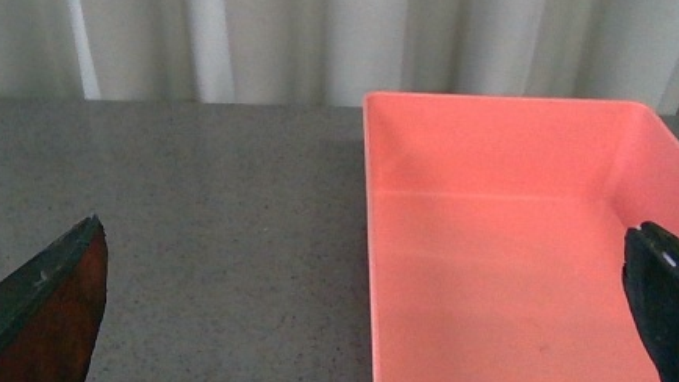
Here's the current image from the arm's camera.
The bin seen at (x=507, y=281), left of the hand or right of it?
right
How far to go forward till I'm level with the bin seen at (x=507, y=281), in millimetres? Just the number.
278
